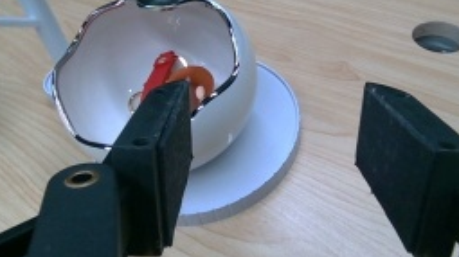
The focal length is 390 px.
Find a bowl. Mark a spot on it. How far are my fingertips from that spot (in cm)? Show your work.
Where the fingertips would meet: at (275, 121), depth ≈ 11.2 cm
Bowl: at (161, 36), depth ≈ 32.2 cm
Forward = object depth - fingertip depth = 32.2 - 11.2 = 21.0 cm
Right of the fingertips ≈ -7.7 cm
Down from the fingertips ≈ -5.7 cm
Distance = √(forward² + right² + down²) = √(21.0² + (-7.7)² + (-5.7)²) = 23.1 cm
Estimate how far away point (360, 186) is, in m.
0.274
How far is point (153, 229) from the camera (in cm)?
7.7
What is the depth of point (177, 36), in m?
0.319
